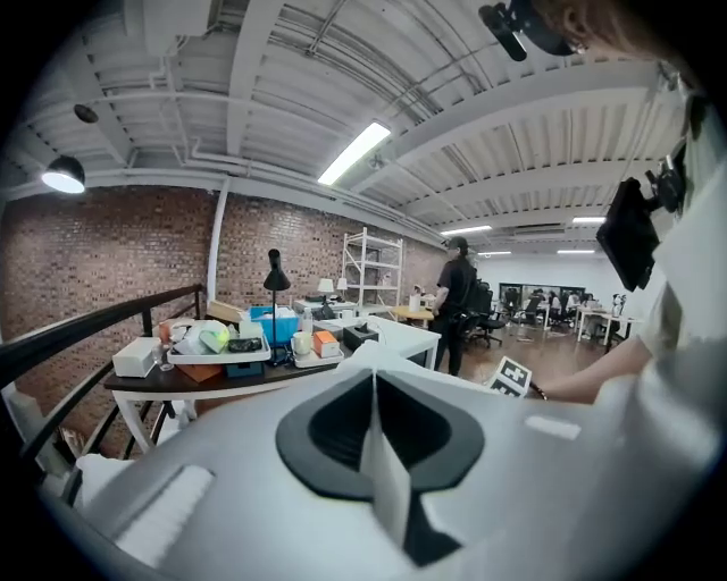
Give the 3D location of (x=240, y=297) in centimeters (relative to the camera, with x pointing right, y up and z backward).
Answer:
(-187.1, -17.3, -218.9)

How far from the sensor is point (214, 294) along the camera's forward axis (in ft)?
6.11

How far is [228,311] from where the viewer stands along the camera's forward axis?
0.80m

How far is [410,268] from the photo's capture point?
4482 mm

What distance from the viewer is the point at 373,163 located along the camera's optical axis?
67.39 inches

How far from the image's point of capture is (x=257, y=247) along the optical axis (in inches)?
91.15

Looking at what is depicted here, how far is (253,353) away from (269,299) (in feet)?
7.29

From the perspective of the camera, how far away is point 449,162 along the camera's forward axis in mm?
2162

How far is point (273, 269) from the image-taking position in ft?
2.23

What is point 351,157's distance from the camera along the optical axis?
1.50 metres

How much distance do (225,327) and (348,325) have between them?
0.86m

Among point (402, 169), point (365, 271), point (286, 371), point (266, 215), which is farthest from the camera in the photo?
point (365, 271)

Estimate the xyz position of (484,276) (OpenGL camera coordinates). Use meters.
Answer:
(4.308, 0.364, -5.659)

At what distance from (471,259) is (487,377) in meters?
5.24

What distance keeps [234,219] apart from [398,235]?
135.27 inches

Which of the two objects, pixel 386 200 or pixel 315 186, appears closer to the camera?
pixel 315 186

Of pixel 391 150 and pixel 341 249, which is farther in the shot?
pixel 341 249
